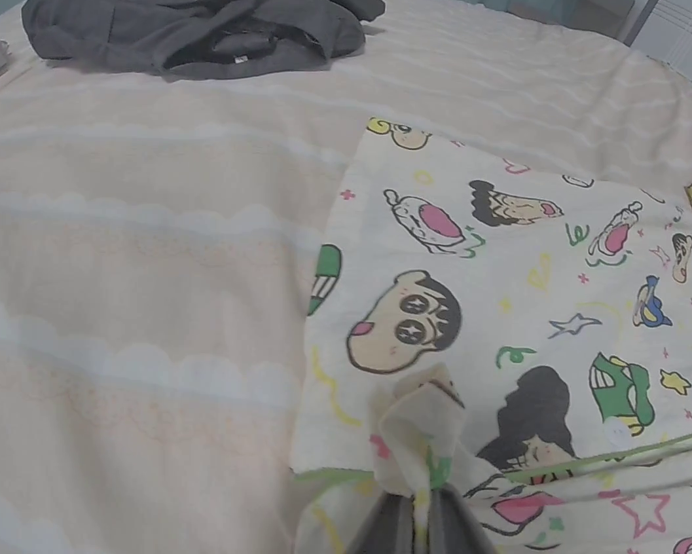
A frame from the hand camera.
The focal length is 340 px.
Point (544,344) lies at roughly 14 cm from the camera.
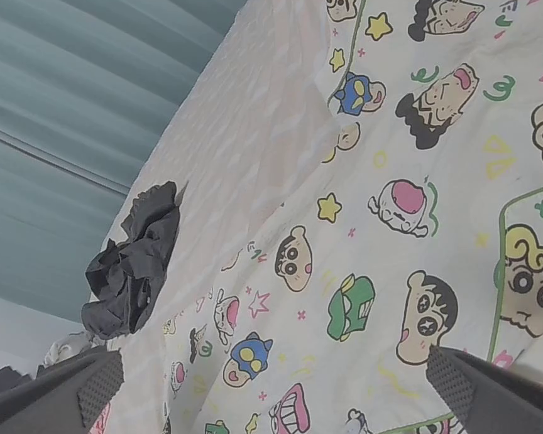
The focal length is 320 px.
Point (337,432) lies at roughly 19 cm from the camera.
